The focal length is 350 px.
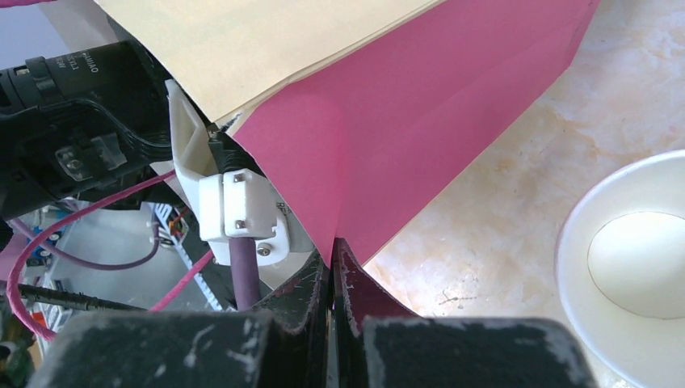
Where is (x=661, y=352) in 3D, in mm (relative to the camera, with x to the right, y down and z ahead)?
(147, 72, 159)

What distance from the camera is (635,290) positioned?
204 millimetres

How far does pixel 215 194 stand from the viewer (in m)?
0.098

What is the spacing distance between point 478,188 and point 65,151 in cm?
27.6

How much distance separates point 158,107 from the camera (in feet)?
0.506

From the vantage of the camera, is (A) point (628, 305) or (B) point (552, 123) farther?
(B) point (552, 123)

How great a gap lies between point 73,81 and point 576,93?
1.034 feet

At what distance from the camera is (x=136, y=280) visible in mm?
557

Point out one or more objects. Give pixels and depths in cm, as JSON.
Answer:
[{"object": "empty white cup", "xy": [630, 266], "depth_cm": 20.7}]

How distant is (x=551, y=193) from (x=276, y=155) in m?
0.247

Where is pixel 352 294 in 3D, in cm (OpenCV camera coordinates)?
(0.2, 2.4, 8.7)

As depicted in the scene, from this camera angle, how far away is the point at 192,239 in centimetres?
48.6

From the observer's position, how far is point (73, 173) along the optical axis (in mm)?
143

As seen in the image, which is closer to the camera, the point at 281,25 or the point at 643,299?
the point at 281,25

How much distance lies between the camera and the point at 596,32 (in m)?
0.260

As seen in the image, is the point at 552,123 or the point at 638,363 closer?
the point at 638,363

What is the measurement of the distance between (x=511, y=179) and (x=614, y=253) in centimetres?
9.0

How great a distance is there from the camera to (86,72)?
0.478 ft
